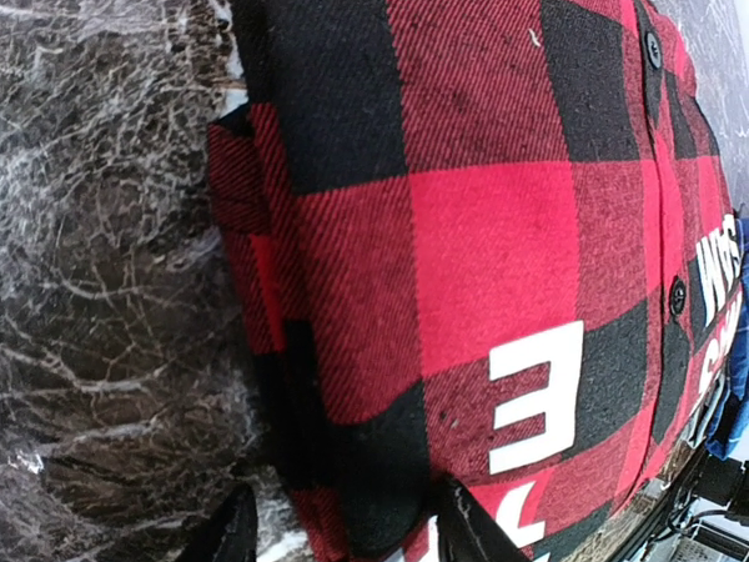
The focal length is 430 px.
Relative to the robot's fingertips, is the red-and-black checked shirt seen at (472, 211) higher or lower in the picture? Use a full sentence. The red-and-black checked shirt seen at (472, 211) is higher in the picture.
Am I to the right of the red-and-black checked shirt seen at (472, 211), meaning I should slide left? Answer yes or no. no
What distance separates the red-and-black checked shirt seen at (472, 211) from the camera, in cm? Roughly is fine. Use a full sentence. From where the picture was taken, the red-and-black checked shirt seen at (472, 211) is about 7 cm away.
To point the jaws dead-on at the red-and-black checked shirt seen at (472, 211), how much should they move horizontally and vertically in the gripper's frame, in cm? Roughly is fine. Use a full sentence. In the tool frame, pointing the fingers straight at the red-and-black checked shirt seen at (472, 211) calls for a shift of 2 cm right and 7 cm up.
